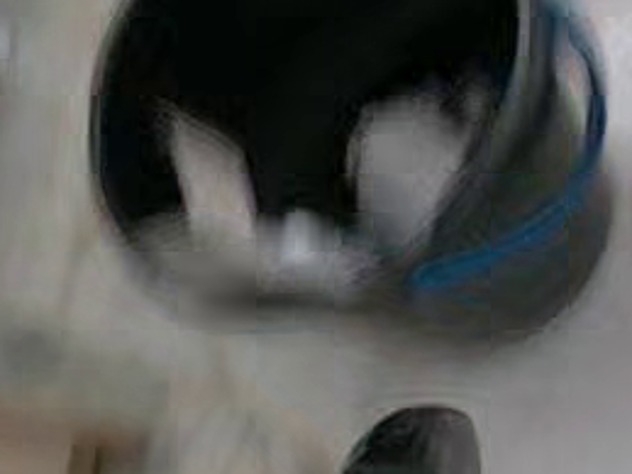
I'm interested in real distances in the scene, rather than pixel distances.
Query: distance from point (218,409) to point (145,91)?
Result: 33.3 cm
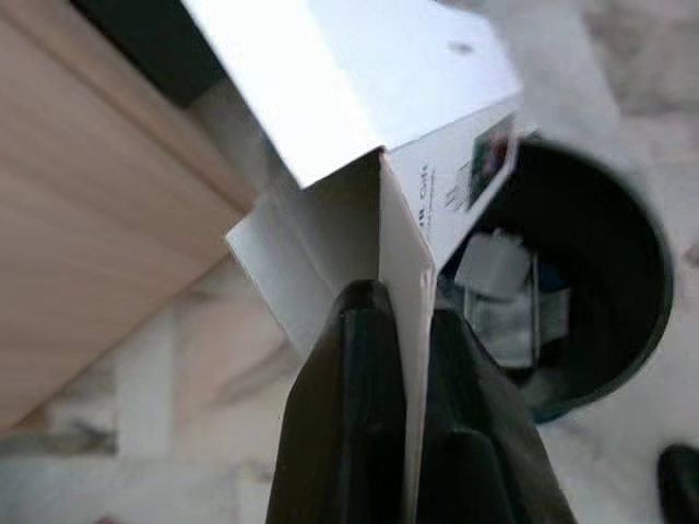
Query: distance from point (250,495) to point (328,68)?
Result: 80.1 cm
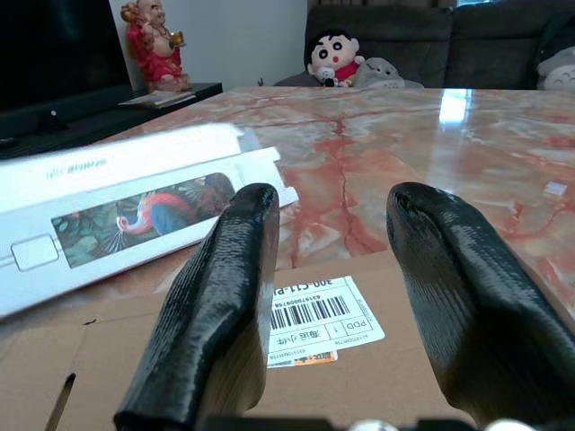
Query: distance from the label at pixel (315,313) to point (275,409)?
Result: 6.1 cm
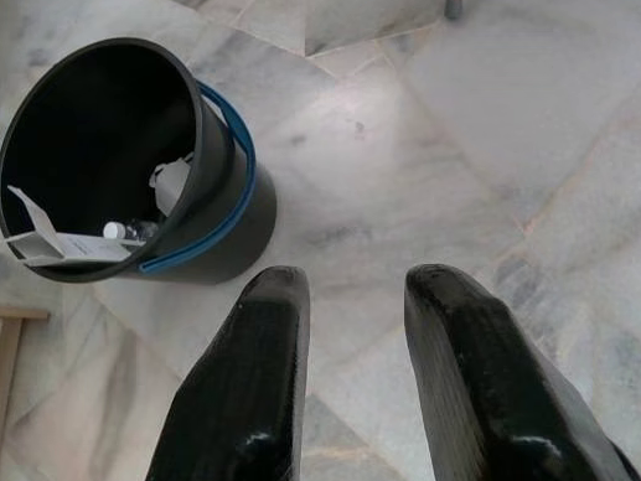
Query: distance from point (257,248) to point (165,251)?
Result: 24.6 cm
